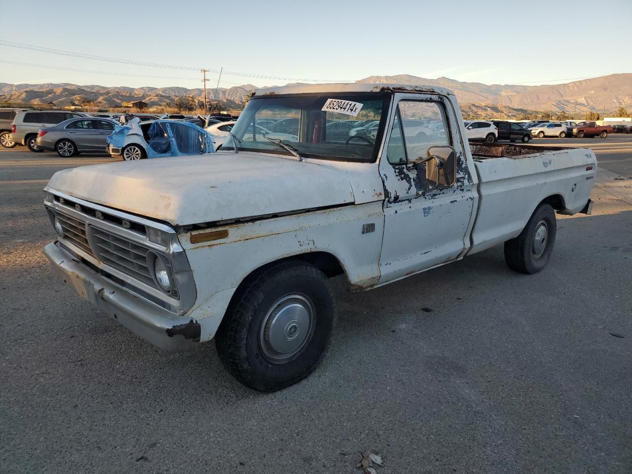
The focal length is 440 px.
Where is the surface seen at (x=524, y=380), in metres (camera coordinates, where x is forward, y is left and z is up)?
(3.14, -1.49, -1.02)

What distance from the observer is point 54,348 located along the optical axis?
3.33 meters

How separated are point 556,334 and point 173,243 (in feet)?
11.0

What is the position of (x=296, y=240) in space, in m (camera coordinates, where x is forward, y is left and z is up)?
(2.72, 0.12, -0.02)

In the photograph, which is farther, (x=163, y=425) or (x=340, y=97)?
(x=340, y=97)

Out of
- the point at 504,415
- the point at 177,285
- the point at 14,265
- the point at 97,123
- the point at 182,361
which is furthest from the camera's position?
the point at 97,123

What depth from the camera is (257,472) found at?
2258 mm

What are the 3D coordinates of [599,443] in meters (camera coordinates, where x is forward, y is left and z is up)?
(2.53, -1.63, -1.19)

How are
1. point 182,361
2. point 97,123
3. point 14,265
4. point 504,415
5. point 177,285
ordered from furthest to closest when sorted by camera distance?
point 97,123, point 14,265, point 182,361, point 504,415, point 177,285

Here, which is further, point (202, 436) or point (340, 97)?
point (340, 97)

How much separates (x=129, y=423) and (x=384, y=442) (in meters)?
1.48

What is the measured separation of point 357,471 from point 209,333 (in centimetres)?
107

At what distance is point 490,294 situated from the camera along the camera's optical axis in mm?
4699

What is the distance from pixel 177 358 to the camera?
328cm

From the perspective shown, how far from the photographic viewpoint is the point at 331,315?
10.1 feet

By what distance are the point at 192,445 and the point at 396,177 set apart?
2230 mm

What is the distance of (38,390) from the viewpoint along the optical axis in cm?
283

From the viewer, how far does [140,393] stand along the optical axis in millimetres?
2855

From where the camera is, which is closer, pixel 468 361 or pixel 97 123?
pixel 468 361

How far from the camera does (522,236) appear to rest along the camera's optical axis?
499cm

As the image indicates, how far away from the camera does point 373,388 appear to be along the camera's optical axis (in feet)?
9.82

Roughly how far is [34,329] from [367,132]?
3.13m

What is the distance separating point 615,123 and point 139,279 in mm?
76666
